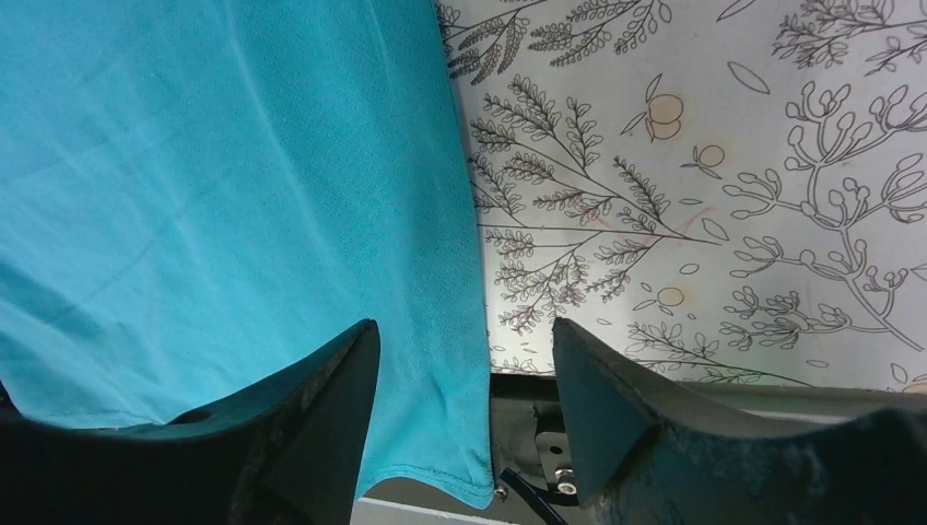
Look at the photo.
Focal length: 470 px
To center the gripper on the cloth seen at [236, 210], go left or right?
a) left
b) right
a) left
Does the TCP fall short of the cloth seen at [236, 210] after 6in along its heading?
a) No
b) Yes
a) No
